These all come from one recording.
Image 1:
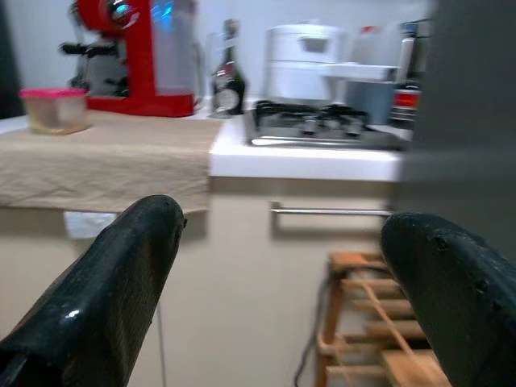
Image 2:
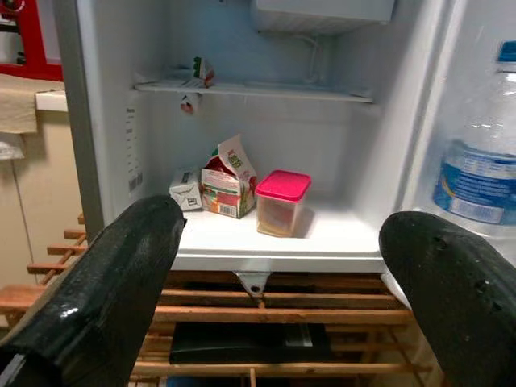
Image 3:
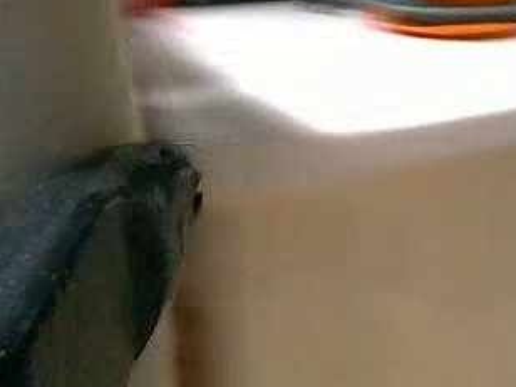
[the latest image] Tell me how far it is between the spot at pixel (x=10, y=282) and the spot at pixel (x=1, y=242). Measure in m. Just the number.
0.008
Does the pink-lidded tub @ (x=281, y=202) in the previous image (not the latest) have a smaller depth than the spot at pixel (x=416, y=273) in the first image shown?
No
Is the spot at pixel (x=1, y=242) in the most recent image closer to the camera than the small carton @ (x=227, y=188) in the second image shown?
Yes
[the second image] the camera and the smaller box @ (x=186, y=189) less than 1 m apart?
Yes
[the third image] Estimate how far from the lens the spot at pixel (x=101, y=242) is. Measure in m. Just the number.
0.076
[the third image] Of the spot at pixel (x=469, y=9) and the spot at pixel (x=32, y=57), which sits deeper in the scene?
spot at pixel (x=469, y=9)
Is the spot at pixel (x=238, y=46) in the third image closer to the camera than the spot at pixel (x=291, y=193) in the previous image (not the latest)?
No
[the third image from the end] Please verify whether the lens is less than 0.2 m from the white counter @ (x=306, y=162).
No
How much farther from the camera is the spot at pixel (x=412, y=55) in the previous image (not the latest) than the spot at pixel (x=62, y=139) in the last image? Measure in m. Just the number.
0.265
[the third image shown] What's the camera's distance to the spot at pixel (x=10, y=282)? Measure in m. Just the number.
0.067
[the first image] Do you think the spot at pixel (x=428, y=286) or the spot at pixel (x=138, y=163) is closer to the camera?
spot at pixel (x=428, y=286)
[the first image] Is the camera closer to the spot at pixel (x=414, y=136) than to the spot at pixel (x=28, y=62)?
Yes
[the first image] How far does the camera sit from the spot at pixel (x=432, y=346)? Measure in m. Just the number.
0.081
